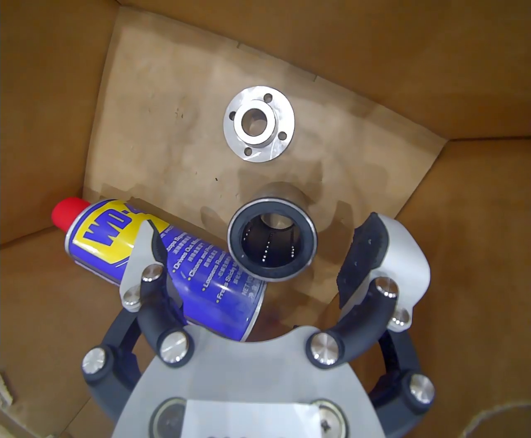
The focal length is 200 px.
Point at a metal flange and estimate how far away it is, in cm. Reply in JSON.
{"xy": [259, 123], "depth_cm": 15.3}
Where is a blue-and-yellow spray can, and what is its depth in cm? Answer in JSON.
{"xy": [103, 232], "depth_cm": 14.2}
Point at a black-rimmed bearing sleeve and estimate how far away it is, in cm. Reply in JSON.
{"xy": [271, 244], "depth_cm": 14.3}
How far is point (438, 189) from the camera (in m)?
0.121
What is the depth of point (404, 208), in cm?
14.6
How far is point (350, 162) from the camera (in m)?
0.148
